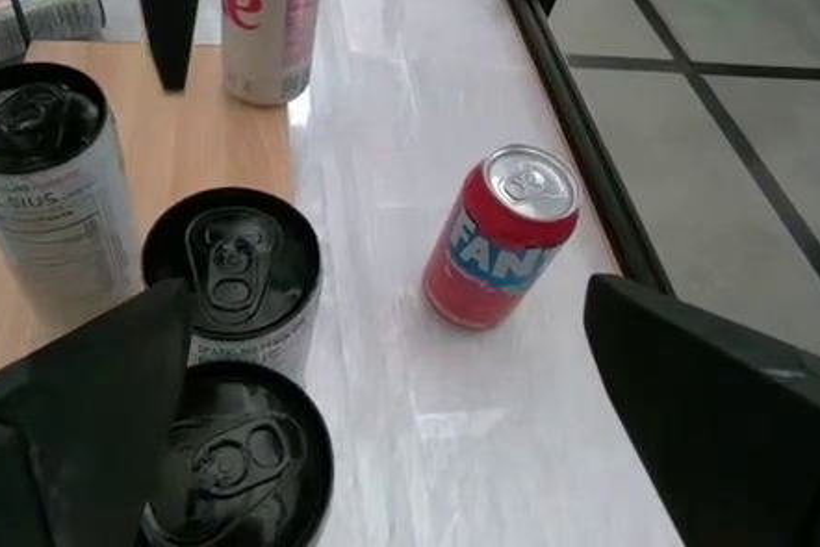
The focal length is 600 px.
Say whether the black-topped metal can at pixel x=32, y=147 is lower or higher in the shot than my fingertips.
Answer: Higher.
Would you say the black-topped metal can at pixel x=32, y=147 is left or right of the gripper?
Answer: Left.
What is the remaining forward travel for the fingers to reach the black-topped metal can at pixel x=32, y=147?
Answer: About 9.6 centimetres.
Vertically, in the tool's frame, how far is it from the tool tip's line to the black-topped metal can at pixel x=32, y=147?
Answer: Up 0.7 centimetres.
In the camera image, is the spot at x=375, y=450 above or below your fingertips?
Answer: Below.
